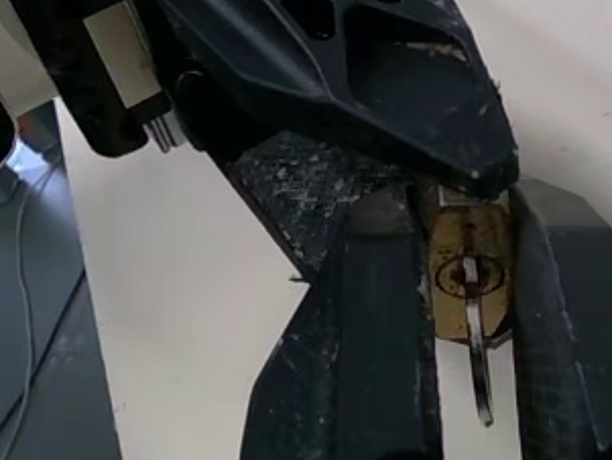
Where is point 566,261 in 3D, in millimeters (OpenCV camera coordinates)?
(24, 3, 74)

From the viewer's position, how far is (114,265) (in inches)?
12.21

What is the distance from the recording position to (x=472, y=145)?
0.281 ft

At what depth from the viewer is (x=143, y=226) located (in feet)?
1.03

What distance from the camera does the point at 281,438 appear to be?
0.217ft

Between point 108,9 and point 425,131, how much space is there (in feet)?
0.23

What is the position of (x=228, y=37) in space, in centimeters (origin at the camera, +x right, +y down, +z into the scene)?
(-1.0, -2.4, 9.9)

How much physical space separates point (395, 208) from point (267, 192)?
5.0 cm

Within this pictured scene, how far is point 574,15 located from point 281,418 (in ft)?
0.71

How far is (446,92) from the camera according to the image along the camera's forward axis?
0.09 metres

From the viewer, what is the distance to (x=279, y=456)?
0.214 feet

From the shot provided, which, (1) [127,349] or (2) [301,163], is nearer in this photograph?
(2) [301,163]

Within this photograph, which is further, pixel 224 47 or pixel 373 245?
pixel 224 47

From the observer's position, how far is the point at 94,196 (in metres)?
0.34

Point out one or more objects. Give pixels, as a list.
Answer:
- thin silvery key (480, 381)

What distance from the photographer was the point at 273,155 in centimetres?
13.2

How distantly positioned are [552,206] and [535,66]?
175 millimetres

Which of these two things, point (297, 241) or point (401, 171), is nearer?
point (401, 171)
